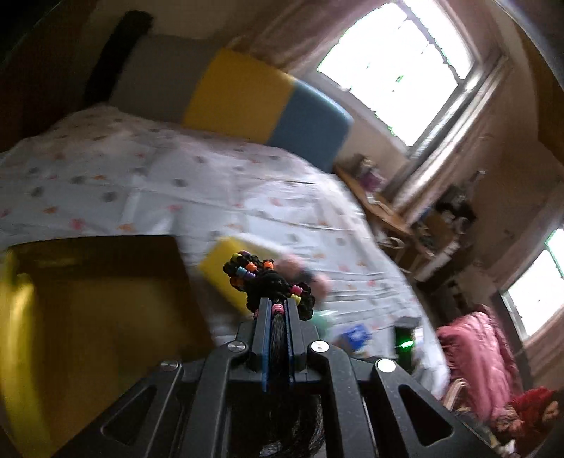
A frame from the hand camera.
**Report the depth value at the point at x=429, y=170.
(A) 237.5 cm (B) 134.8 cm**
(B) 134.8 cm

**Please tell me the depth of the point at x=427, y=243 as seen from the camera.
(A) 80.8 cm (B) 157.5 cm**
(B) 157.5 cm

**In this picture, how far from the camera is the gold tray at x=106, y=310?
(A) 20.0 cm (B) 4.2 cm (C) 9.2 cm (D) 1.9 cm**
(A) 20.0 cm

